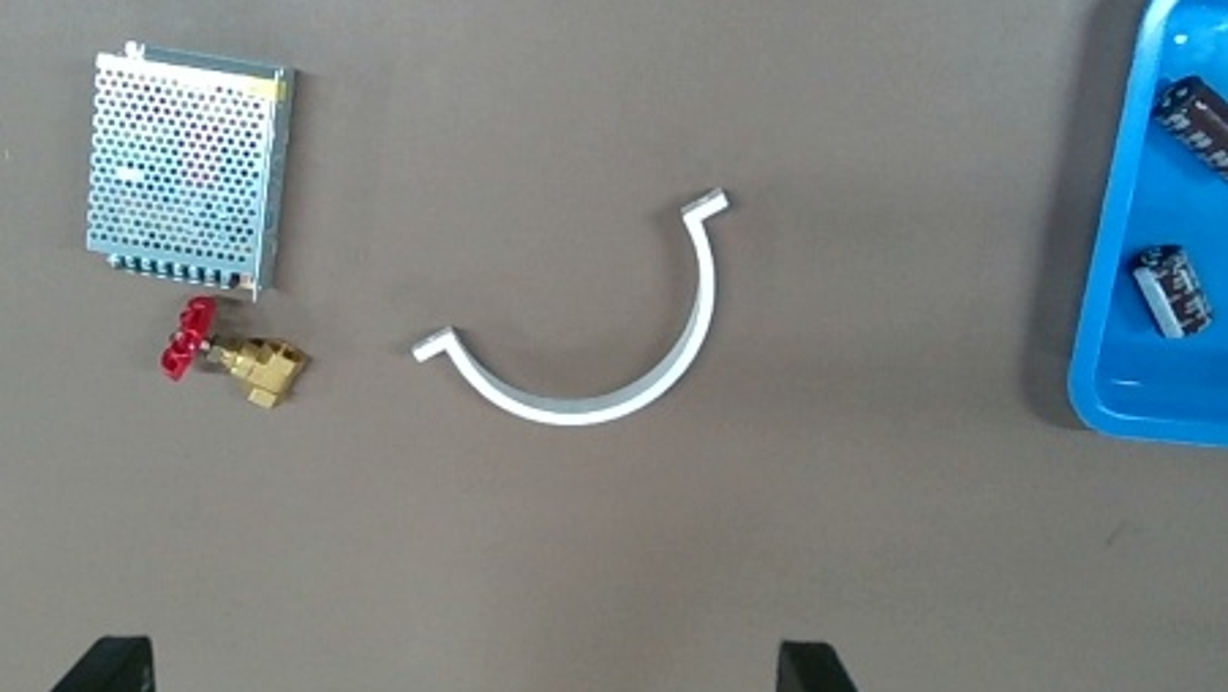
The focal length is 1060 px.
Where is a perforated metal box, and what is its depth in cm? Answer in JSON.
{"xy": [191, 126], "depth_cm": 57.2}
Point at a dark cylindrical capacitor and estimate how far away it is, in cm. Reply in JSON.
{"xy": [1210, 126], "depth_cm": 55.8}
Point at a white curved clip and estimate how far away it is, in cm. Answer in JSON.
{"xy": [627, 399], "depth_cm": 61.3}
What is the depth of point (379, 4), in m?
0.589
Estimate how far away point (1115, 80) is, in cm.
58.3
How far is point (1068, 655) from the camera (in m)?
0.665
